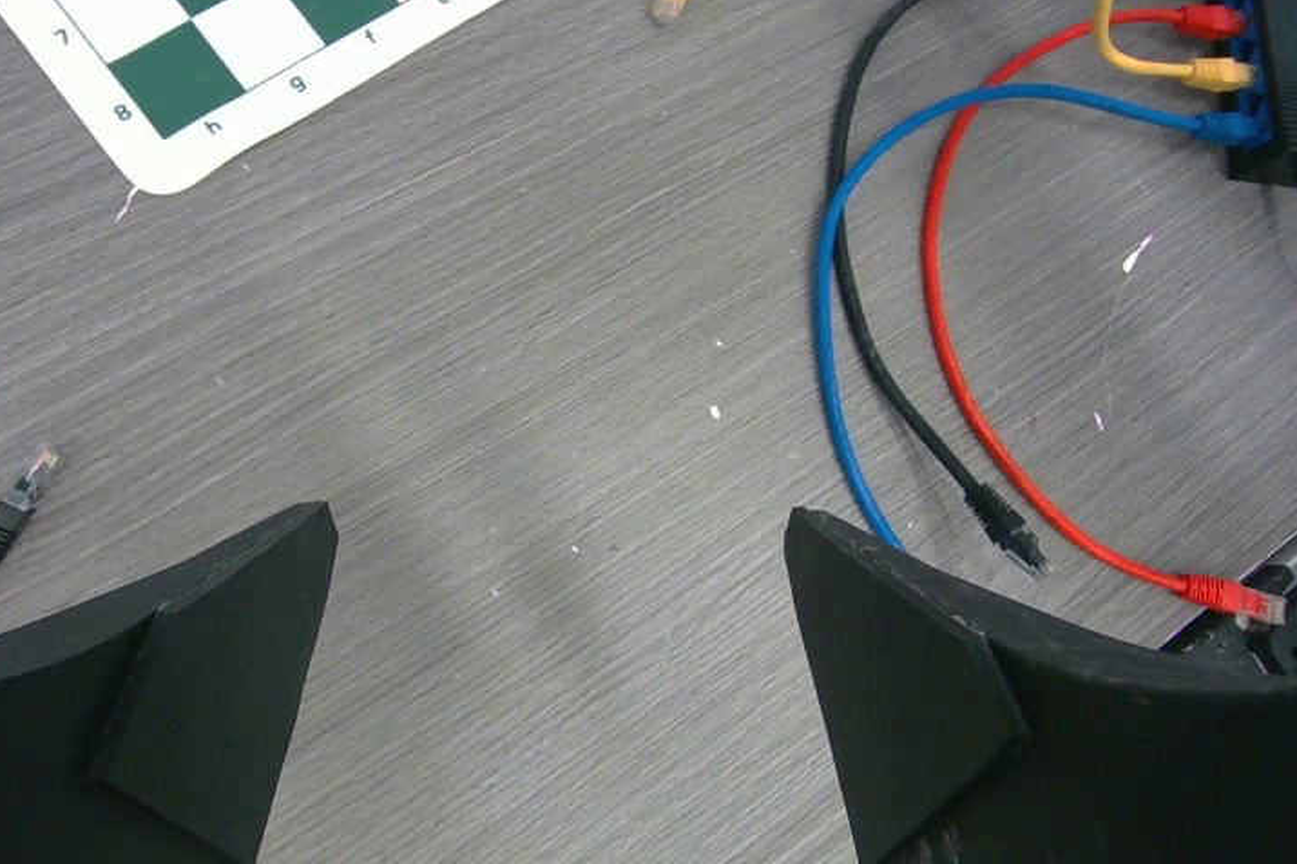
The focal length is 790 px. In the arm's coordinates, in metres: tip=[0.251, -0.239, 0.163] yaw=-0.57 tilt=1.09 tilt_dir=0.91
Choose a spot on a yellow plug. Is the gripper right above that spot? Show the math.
Yellow plug: at (1220, 75)
Where the gripper would land: (489, 562)
Gap right in the image ~ 0.351 m
Gap up in the image ~ 0.239 m
Image right, in the arm's axes = (cos(yaw), sin(yaw)) = (cos(-0.57), sin(-0.57)) = (0.842, -0.540)
Image up, in the arm's axes = (-sin(yaw), cos(yaw)) = (0.540, 0.842)
Move = gap right * image right + gap up * image up = 0.351 * (0.842, -0.540) + 0.239 * (0.540, 0.842) = (0.425, 0.012) m
Target = tip + move = (0.251, -0.239) + (0.425, 0.012) = (0.676, -0.227) m
Distance to move = sqrt(0.425**2 + 0.012**2) = 0.425 m
Lined up (within 0.02 m)? 0.425 >= 0.02, so no
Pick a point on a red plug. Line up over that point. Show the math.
Red plug: at (1220, 593)
Where the gripper would land: (489, 562)
Gap right in the image ~ 0.315 m
Gap up in the image ~ -0.011 m
Image right, in the arm's axes = (cos(yaw), sin(yaw)) = (cos(-0.57), sin(-0.57)) = (0.842, -0.540)
Image up, in the arm's axes = (-sin(yaw), cos(yaw)) = (0.540, 0.842)
Move = gap right * image right + gap up * image up = 0.315 * (0.842, -0.540) + (-0.011) * (0.540, 0.842) = (0.259, -0.179) m
Target = tip + move = (0.251, -0.239) + (0.259, -0.179) = (0.510, -0.418) m
Distance to move = sqrt(0.259**2 + (-0.179)**2) = 0.315 m
Lined up before moving (within 0.02 m)? 0.315 >= 0.02, so no
